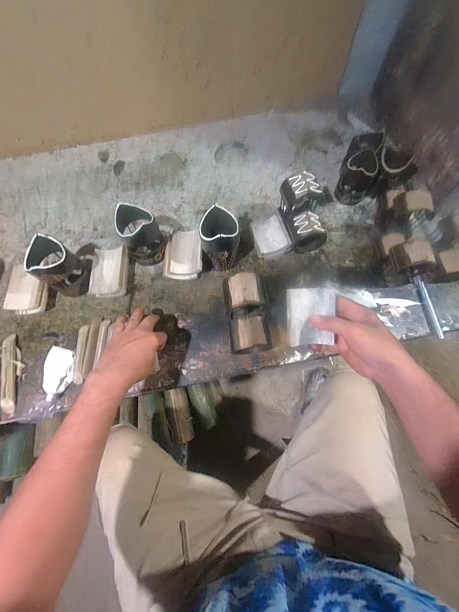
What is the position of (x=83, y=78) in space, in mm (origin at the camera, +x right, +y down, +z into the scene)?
(-362, -562, 598)

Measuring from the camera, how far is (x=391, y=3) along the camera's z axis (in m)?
0.569

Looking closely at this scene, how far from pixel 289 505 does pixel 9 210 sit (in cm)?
94.8

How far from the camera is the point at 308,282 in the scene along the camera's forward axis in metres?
0.543

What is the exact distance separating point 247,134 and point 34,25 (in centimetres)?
51.9

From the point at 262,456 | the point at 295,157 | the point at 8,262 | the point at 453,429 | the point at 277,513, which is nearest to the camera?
the point at 453,429

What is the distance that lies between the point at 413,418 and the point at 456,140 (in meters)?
0.599

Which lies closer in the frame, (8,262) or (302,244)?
(302,244)

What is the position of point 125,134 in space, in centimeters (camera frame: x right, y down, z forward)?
(-31.3, -51.6, 72.9)

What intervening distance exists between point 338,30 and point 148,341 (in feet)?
2.889

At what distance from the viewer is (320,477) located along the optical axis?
1.490 ft

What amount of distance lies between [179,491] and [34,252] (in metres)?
0.528

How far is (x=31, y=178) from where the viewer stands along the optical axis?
2.198 ft

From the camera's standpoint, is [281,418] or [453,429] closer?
[453,429]

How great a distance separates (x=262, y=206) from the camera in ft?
2.043

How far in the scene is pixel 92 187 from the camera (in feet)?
2.193

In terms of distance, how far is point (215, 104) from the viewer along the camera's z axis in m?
0.710

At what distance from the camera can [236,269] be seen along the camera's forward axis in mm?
559

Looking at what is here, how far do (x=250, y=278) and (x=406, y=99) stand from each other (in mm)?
658

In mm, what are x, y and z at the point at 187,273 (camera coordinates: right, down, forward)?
(-93, -71, 536)

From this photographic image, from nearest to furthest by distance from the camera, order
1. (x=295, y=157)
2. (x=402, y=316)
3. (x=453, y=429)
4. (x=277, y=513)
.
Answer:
(x=453, y=429) < (x=277, y=513) < (x=402, y=316) < (x=295, y=157)

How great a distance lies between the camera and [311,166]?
657 mm

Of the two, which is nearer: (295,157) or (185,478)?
(185,478)
